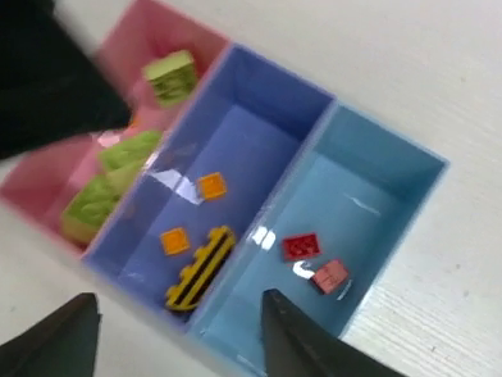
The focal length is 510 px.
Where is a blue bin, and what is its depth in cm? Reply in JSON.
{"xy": [357, 185], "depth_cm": 35.4}
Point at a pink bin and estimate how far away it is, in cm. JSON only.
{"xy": [42, 185], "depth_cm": 35.1}
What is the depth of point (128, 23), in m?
0.332
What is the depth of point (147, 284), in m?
0.359
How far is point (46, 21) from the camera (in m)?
0.148
